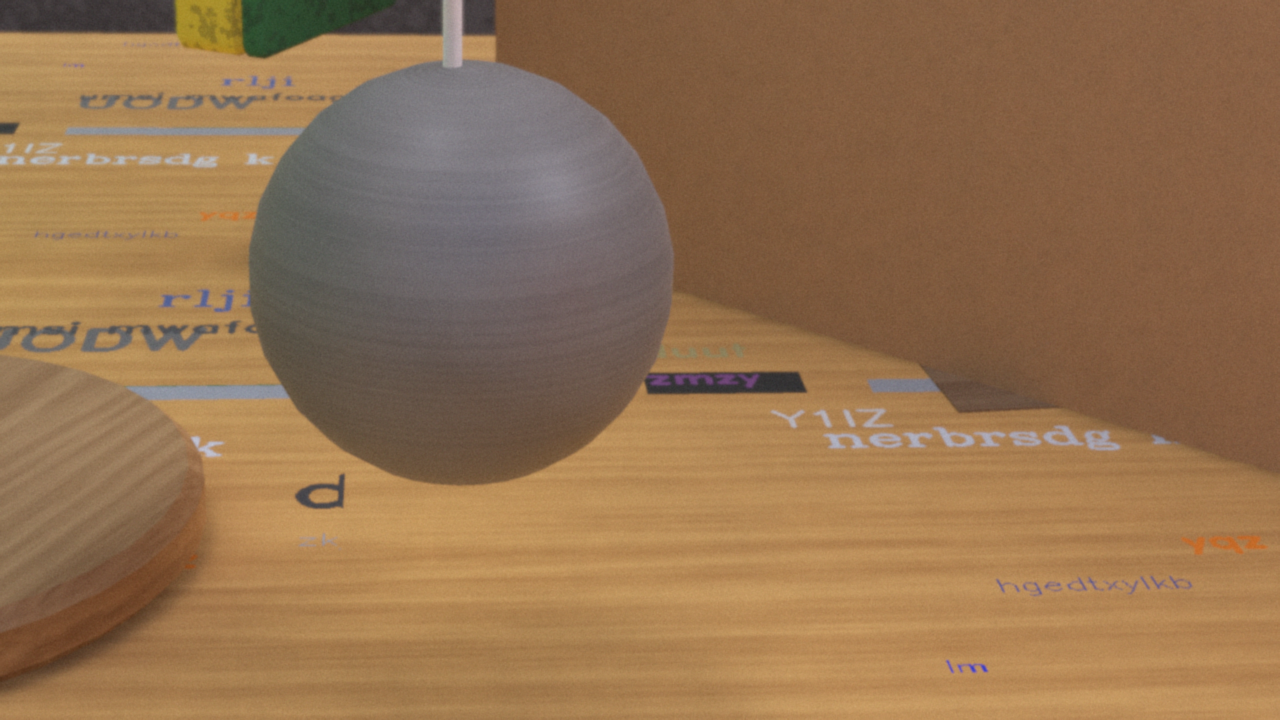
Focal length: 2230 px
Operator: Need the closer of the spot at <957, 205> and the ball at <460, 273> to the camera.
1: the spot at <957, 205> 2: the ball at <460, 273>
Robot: 2: the ball at <460, 273>
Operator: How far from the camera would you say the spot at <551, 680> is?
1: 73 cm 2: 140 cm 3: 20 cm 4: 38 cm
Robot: 4: 38 cm
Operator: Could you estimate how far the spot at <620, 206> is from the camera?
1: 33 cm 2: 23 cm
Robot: 1: 33 cm
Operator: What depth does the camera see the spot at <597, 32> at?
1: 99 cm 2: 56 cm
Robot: 2: 56 cm
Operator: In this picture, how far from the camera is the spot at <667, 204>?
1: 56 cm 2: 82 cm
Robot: 1: 56 cm
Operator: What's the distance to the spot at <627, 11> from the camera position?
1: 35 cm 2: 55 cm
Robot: 2: 55 cm
